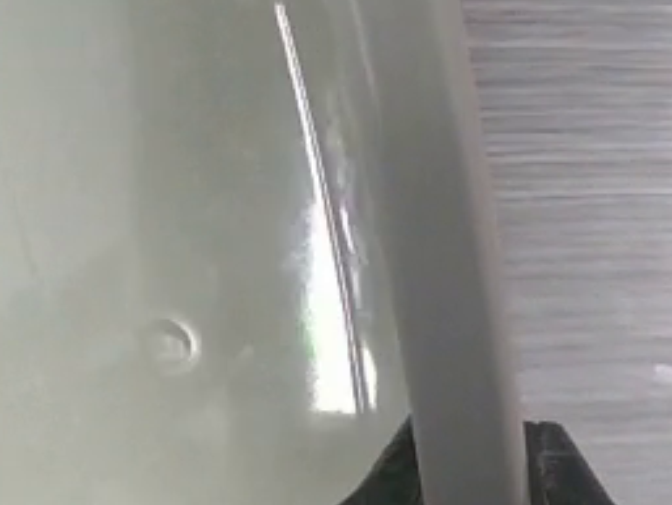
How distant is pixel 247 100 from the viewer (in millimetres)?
190

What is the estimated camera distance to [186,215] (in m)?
0.201

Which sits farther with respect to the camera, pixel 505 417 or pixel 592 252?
pixel 592 252

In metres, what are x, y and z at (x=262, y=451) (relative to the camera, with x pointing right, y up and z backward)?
(-0.014, -0.041, -0.212)

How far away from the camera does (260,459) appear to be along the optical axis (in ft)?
0.696

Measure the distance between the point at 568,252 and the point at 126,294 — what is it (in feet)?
0.289

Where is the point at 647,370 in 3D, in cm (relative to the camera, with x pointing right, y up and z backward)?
(6.8, -2.6, -21.5)

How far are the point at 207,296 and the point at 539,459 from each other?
10.2 cm

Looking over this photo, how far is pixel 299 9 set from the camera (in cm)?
18.0

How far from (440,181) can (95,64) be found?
4.79 inches

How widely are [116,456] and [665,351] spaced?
117 millimetres

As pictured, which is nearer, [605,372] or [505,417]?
[505,417]

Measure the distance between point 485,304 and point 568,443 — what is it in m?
0.045

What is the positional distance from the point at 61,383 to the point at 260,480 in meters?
0.044

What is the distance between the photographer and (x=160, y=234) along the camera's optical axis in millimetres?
202

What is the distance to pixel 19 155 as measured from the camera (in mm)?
199

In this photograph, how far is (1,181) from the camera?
0.200 meters

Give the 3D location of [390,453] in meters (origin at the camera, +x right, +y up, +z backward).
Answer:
(0.007, -0.024, -0.120)

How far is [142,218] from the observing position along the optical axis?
0.202m

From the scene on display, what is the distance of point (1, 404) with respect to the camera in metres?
0.217
